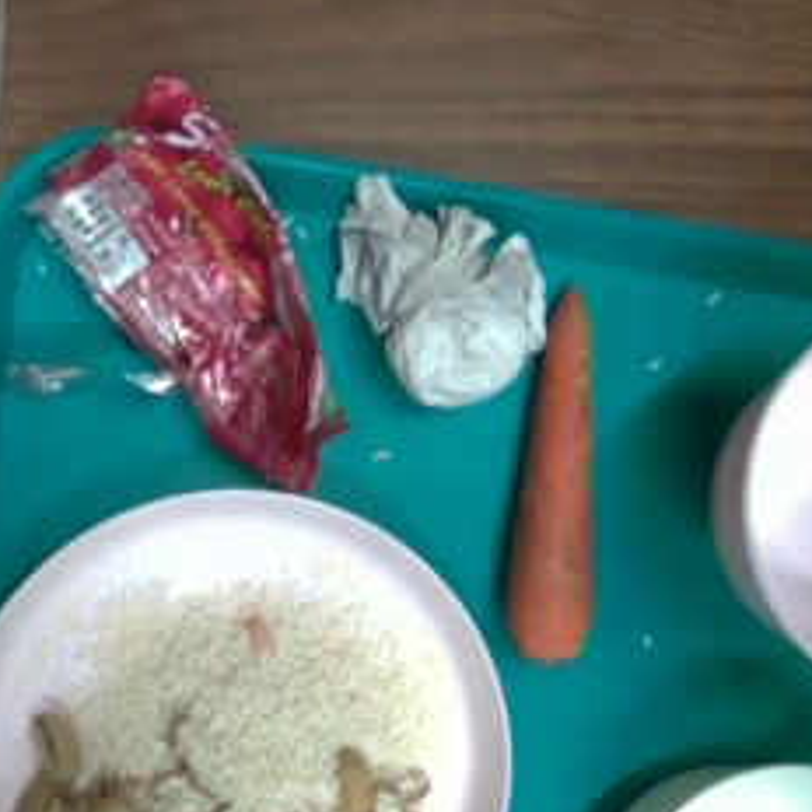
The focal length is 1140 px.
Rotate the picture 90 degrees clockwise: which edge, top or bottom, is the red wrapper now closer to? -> top
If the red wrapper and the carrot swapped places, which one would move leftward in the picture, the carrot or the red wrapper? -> the carrot
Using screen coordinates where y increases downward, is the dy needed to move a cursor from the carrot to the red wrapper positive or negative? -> negative
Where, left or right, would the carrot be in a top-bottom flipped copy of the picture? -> right
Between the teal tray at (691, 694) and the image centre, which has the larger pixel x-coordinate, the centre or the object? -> the object
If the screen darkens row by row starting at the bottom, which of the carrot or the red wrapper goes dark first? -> the carrot
